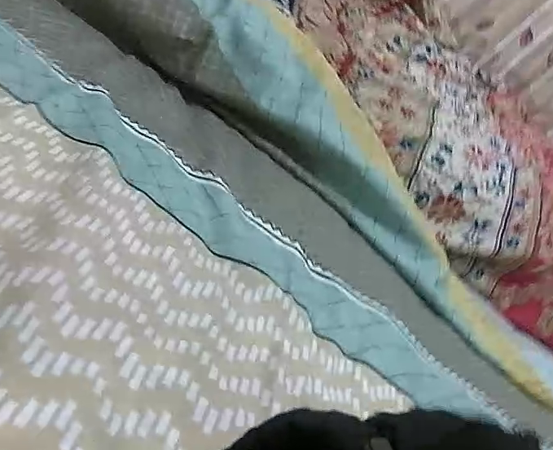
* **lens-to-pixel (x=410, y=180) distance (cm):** 62.4
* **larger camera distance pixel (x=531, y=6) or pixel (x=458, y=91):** pixel (x=531, y=6)
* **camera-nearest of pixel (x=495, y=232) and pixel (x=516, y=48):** pixel (x=495, y=232)
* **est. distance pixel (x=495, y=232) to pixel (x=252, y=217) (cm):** 30.8
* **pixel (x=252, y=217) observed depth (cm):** 48.4
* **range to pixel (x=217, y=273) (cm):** 39.1
